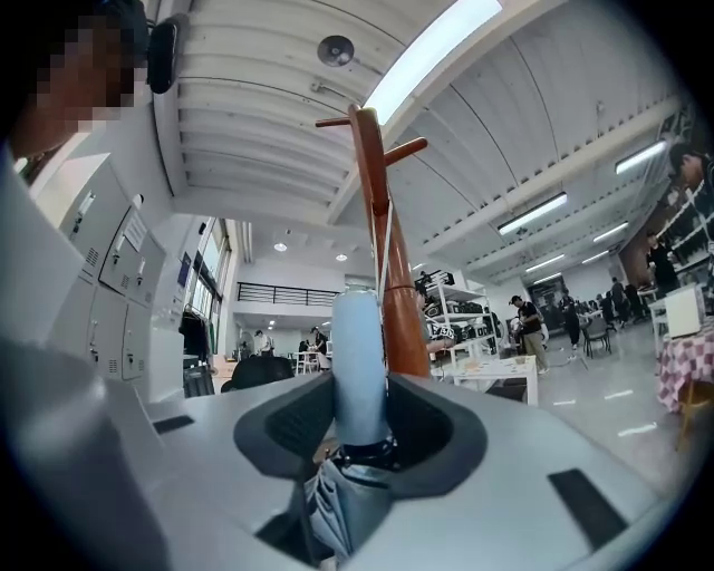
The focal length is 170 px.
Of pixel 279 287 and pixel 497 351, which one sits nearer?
pixel 497 351

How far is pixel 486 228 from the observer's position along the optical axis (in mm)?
2640

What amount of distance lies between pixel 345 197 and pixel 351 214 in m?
0.52

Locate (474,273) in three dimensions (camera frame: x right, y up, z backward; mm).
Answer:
(3312, 462, -4270)

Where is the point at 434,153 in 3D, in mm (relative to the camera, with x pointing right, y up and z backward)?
(811, 1472, -1430)

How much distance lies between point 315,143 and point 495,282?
567.3cm

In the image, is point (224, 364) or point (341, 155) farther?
point (224, 364)

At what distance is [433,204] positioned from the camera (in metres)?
2.19

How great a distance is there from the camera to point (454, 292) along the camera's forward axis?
248.0cm

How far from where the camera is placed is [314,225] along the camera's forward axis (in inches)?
83.06

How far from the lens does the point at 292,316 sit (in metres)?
7.00

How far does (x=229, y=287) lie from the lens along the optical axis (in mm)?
5353

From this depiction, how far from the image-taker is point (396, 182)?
1.82 meters

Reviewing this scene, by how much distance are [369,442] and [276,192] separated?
2420mm

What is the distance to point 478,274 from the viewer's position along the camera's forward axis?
4.33 metres

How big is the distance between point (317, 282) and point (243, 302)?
3.36m

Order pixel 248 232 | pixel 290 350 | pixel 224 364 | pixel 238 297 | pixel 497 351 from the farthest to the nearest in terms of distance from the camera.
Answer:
pixel 290 350 → pixel 238 297 → pixel 248 232 → pixel 224 364 → pixel 497 351

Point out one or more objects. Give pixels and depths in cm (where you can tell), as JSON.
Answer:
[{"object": "folded fabric", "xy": [335, 509]}, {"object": "handle", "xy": [359, 357], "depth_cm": 9.4}]
